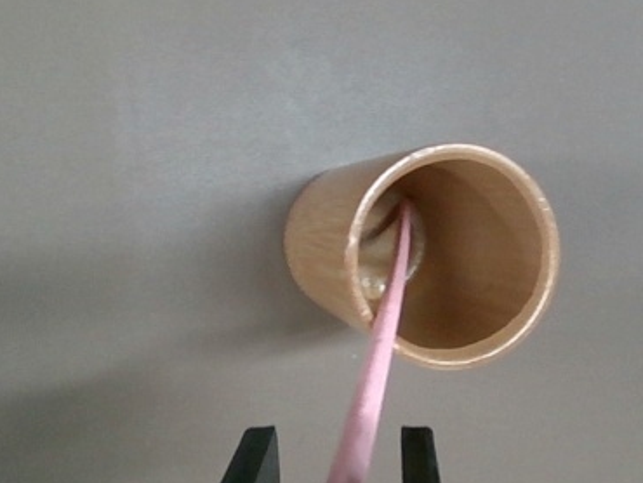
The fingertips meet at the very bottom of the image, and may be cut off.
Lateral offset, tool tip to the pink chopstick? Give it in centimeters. 0.3 cm right.
